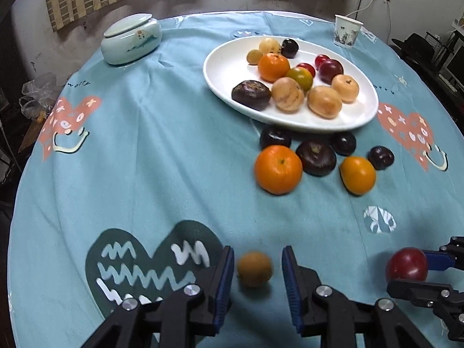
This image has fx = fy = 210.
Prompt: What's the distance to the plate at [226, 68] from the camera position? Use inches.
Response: The depth is 10.6 inches.

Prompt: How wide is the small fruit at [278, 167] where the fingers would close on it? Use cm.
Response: Just about 4.4 centimeters.

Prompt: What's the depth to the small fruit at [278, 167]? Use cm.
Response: It's 17.6 centimeters away.

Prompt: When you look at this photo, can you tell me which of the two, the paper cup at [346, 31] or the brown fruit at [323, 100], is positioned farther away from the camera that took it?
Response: It's the paper cup.

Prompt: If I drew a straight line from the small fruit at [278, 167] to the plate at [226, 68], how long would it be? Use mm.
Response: roughly 205 millimeters

